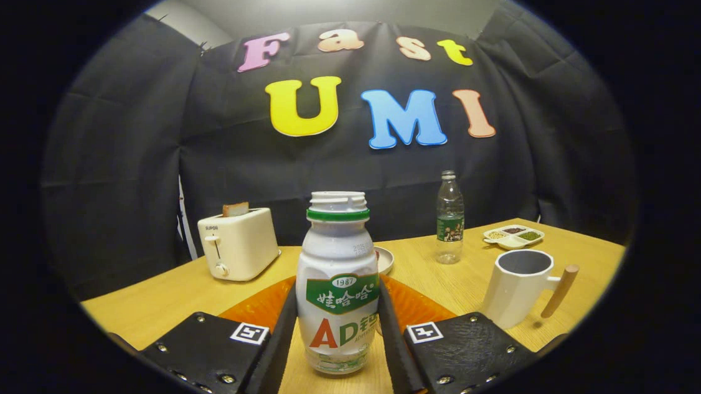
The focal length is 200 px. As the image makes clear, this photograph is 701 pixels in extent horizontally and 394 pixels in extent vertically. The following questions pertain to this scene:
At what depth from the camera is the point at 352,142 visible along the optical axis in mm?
807

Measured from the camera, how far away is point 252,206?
780mm

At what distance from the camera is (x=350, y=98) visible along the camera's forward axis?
802 millimetres

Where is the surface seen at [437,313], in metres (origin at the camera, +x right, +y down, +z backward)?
(0.046, 0.069, -0.082)

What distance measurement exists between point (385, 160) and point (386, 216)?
0.262 metres

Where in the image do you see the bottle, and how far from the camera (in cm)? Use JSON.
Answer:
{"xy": [337, 289], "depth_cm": 10.0}

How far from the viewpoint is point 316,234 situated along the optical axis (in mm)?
112

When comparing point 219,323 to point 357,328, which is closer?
point 219,323

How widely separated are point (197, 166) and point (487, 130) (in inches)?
56.94

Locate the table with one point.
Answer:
[180,295]

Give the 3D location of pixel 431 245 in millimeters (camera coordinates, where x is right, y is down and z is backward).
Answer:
(221, 152, -514)

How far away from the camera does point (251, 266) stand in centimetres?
36.8

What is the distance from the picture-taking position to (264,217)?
0.483 meters

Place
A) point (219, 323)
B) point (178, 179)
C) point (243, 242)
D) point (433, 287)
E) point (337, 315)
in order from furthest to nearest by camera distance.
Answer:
1. point (178, 179)
2. point (243, 242)
3. point (433, 287)
4. point (337, 315)
5. point (219, 323)

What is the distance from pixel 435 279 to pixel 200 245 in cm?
99.1

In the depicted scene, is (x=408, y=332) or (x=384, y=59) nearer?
(x=408, y=332)

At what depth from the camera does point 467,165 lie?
832 mm

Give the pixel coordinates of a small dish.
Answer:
(387, 259)

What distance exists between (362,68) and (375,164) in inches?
22.21

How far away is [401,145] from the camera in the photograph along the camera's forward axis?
2.682 feet
